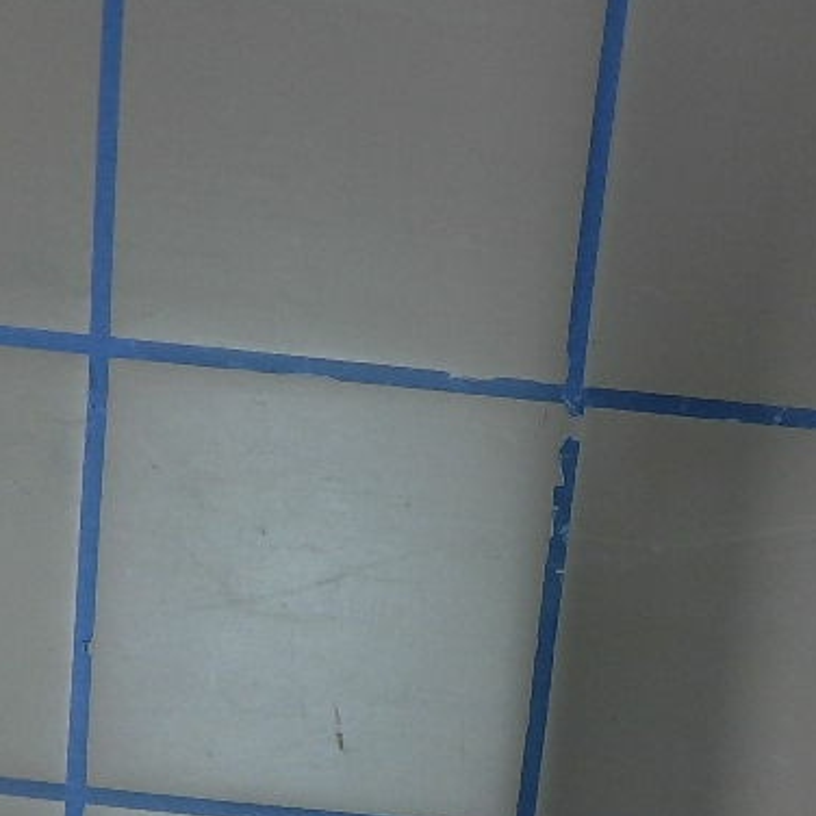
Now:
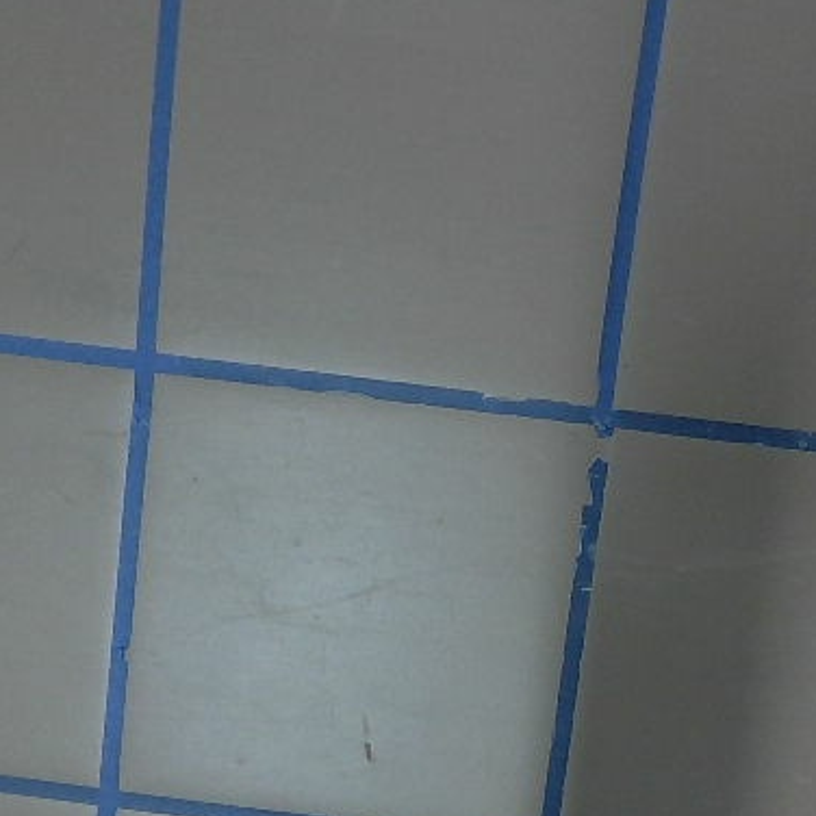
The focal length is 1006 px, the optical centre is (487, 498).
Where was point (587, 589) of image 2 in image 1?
[560, 571]
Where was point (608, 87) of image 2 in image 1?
[573, 53]
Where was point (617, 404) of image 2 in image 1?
[587, 382]
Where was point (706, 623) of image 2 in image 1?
[682, 604]
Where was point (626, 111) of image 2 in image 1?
[591, 78]
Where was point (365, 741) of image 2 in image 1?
[337, 730]
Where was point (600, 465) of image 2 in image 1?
[571, 444]
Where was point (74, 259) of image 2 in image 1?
[22, 240]
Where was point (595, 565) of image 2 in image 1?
[568, 547]
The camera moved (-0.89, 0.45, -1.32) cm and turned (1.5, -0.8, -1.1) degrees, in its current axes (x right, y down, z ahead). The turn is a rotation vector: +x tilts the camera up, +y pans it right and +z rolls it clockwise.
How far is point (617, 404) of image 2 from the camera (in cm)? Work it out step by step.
Match in image 1: (587, 382)
Lens distortion: small
Without the rotation = (587, 382) rotated by (-1.5, 0.8, 1.1) degrees = (603, 411)
Shift in x = 603 - 617 = -14 px
Pixels from centre = 603 - 487 = 116 px
Depth = (focal length * move right - pixels from centre * move ahead) / shift = (1006 * (-0.89) - 116 * (-1.32)) / (-14) = (-895.34 - (-153.12)) / (-14) = -742.22 / (-14) = 53.0 cm
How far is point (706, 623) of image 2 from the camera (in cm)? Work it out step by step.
Match in image 1: (682, 604)
Lens distortion: small
Without the rotation = (682, 604) rotated by (-1.5, 0.8, 1.1) degrees = (695, 635)
Shift in y = 635 - 623 = 12 px
Pixels from centre = 635 - 498 = 137 px
Depth = (focal length * move down - pixels from centre * move ahead) / shift = (1006 * 0.45 - 137 * (-1.32)) / 12 = (452.7 - (-180.84)) / 12 = 633.54 / 12 = 52.8 cm
